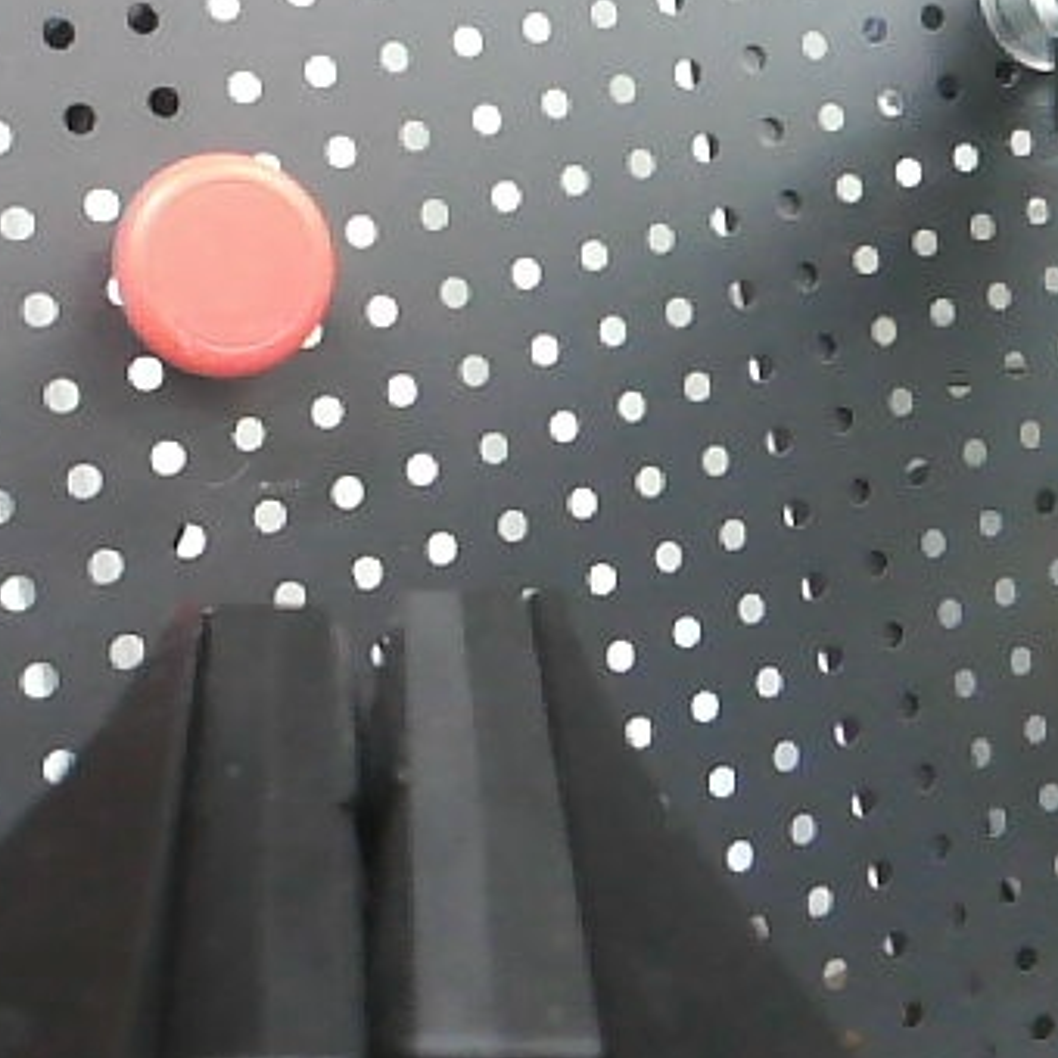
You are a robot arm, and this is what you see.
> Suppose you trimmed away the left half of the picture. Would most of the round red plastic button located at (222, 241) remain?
No.
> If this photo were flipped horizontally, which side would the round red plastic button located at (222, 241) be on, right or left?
Right.
